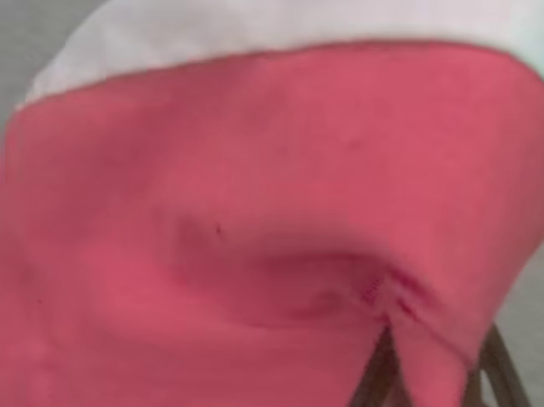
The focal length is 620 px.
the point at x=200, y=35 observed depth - 0.133 meters.
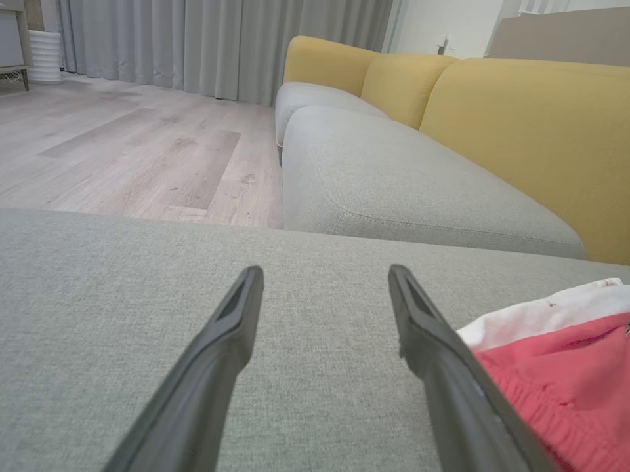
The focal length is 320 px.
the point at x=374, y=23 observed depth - 3.171 meters.
